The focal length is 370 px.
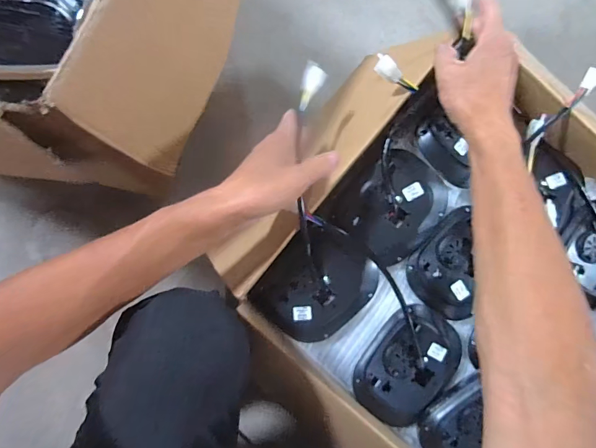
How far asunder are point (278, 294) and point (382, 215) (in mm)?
158

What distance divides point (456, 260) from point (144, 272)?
35.6 centimetres

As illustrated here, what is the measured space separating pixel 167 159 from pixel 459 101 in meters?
0.347

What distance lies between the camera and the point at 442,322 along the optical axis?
462 millimetres

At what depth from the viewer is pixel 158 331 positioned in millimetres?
308

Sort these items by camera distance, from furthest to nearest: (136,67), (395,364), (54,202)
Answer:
1. (54,202)
2. (395,364)
3. (136,67)

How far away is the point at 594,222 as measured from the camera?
48.9cm

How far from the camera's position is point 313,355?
0.472m

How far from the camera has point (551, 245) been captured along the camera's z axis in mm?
303

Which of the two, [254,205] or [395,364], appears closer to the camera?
[254,205]

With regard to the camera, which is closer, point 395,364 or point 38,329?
point 38,329

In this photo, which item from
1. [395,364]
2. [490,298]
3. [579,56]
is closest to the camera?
[490,298]

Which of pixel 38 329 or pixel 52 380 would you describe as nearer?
pixel 38 329

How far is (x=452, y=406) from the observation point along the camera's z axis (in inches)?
17.00

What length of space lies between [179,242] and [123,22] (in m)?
0.195

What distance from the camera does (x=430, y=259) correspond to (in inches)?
18.41

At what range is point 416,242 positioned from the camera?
467 mm

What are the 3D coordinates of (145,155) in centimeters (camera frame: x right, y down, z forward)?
(-17.6, -7.9, 42.9)

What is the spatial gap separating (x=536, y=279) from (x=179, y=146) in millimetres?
424

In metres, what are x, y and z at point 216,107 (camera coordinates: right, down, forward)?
(-0.176, -0.251, 0.807)

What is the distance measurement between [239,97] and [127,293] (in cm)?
59.9

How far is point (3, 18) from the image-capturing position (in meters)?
0.489

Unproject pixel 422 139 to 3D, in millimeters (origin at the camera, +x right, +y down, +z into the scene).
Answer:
(156, -106, 468)
